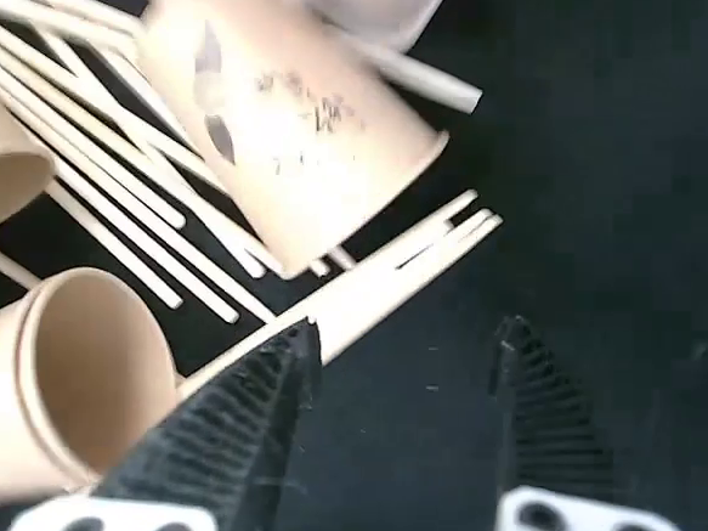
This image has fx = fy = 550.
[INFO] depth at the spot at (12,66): 21.1 centimetres.
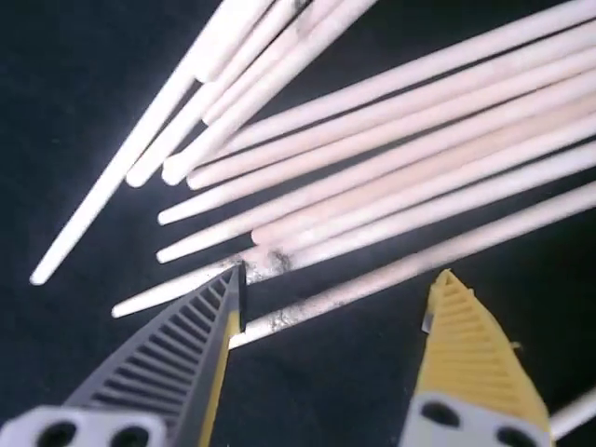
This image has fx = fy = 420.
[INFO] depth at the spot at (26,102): 13.5 centimetres.
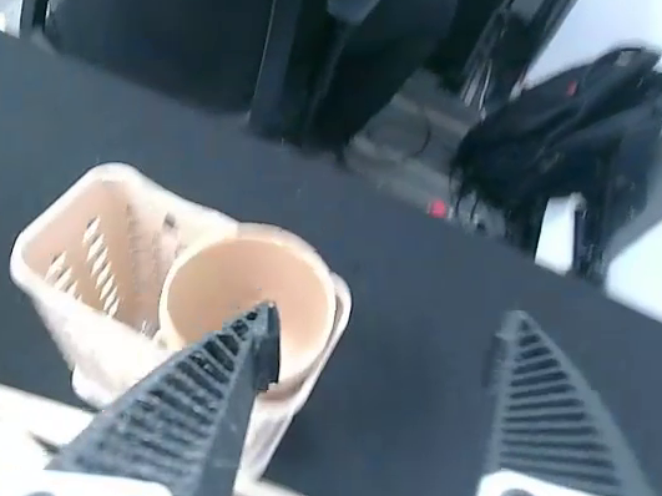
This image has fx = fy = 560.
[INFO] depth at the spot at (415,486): 38.4 centimetres.
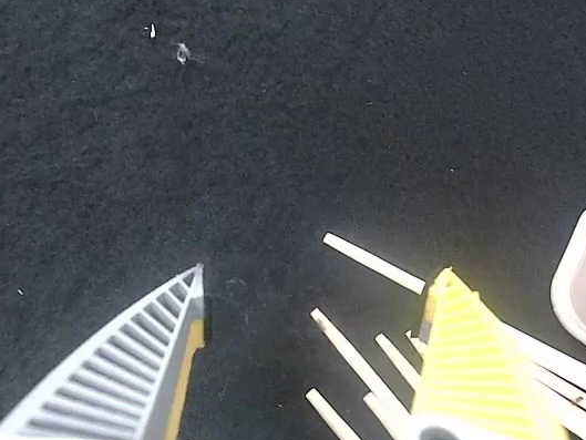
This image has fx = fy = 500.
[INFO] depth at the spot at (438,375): 9.9 centimetres.
